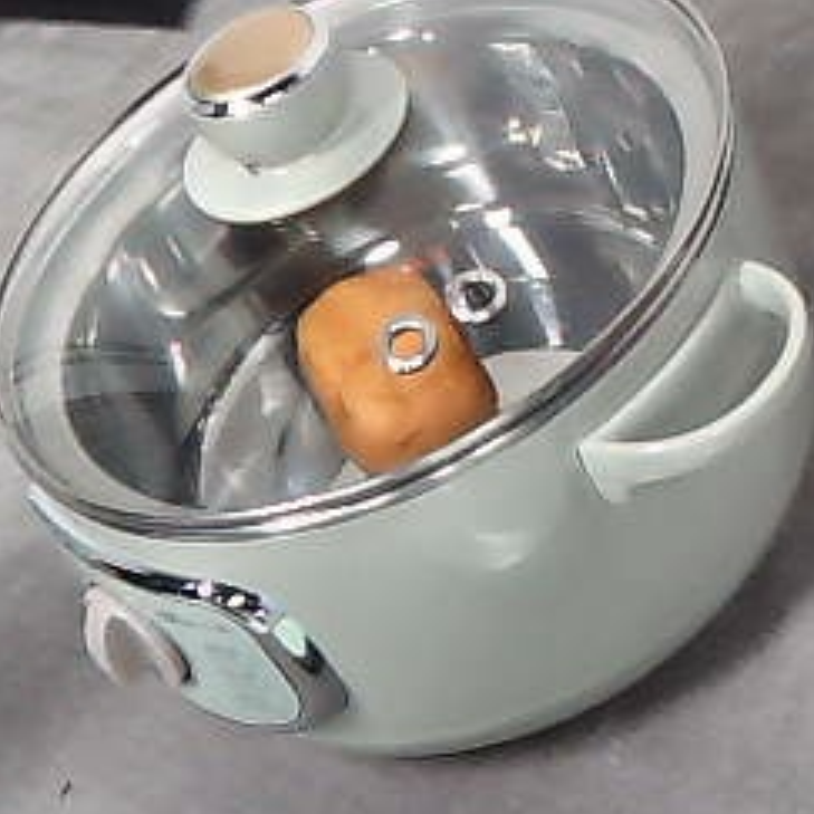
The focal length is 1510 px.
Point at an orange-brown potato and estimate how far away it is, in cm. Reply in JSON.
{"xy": [393, 417], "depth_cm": 46.2}
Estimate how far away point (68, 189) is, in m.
0.52
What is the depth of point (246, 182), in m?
0.43
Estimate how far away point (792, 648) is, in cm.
46.9
